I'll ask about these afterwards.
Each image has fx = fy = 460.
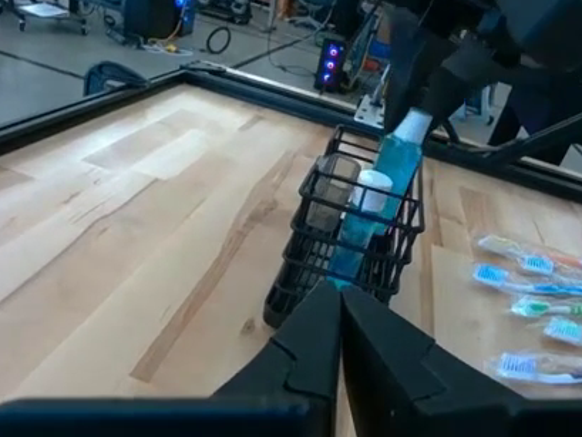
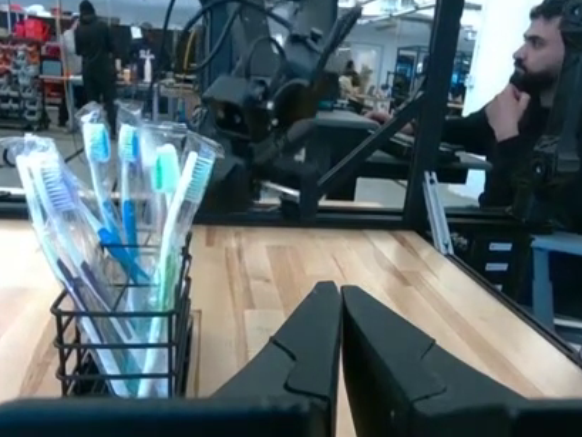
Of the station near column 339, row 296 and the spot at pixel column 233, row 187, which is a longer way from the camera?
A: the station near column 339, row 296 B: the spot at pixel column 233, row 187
B: the spot at pixel column 233, row 187
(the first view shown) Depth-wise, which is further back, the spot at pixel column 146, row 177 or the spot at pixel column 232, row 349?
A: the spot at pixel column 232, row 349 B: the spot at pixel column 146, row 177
B: the spot at pixel column 146, row 177
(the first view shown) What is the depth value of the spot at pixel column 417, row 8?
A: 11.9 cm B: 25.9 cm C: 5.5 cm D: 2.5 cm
B: 25.9 cm
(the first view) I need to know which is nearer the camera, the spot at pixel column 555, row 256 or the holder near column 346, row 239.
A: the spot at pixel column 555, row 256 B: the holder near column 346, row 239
B: the holder near column 346, row 239
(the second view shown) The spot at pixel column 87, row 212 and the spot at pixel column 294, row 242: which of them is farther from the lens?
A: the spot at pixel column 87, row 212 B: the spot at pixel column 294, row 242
B: the spot at pixel column 294, row 242
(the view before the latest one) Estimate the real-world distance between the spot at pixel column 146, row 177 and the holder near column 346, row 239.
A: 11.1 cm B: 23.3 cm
B: 23.3 cm
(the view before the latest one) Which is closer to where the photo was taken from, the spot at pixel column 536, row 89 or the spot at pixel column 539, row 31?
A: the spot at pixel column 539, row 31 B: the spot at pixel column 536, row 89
A: the spot at pixel column 539, row 31
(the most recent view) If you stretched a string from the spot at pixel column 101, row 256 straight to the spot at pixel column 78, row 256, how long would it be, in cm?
1.8 cm
